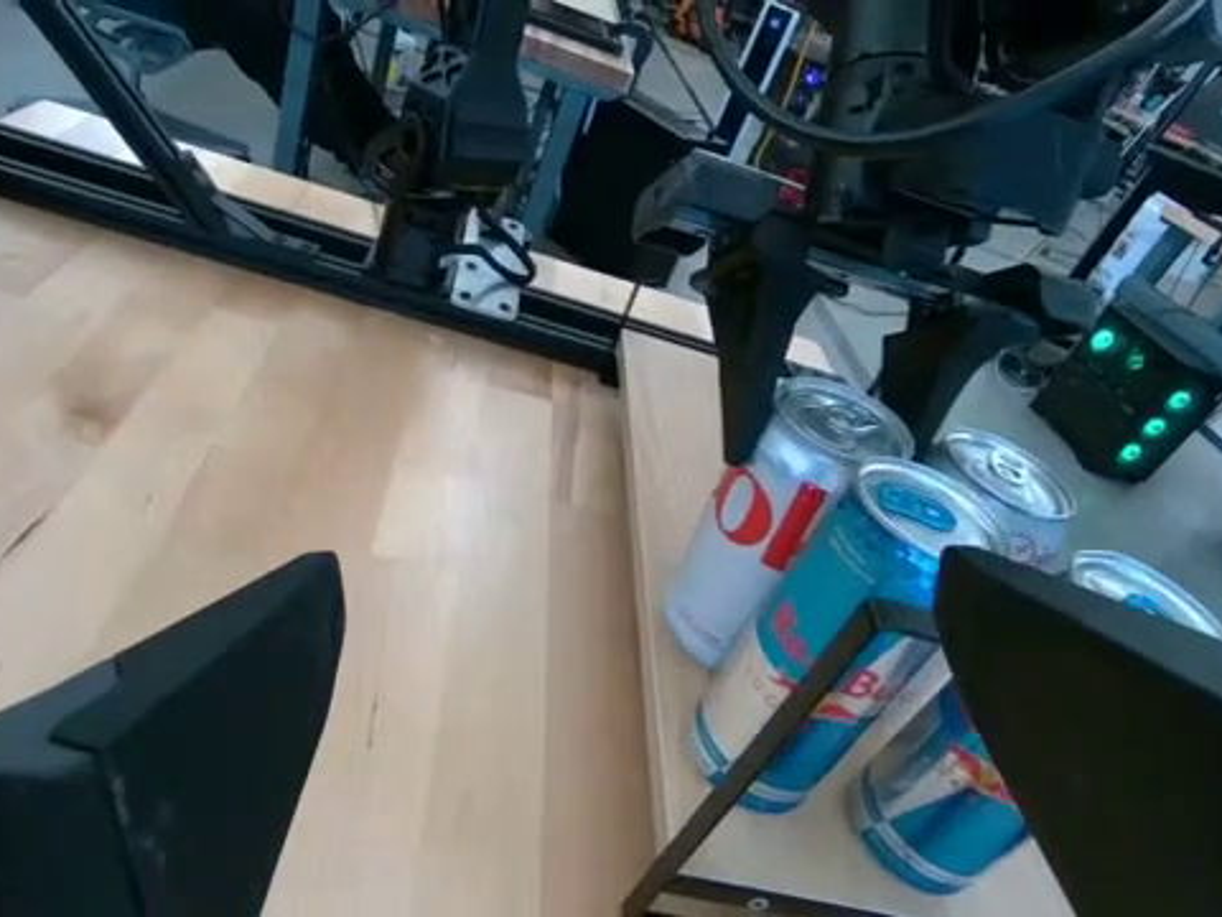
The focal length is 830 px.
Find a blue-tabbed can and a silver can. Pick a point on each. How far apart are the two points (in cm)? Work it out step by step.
Blue-tabbed can: pixel (935, 811), depth ~ 28.6 cm
Silver can: pixel (1108, 571), depth ~ 26.0 cm
Difference across the image ~ 9.6 cm
Depth difference = 28.6 - 26.0 = 2.6 cm
Straight-line distance = sqrt(difference across the image**2 + depth difference**2) = sqrt(9.6**2 + 2.6**2) = 9.9 cm
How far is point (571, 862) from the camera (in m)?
0.320
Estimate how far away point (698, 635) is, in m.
0.346
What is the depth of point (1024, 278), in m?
0.320
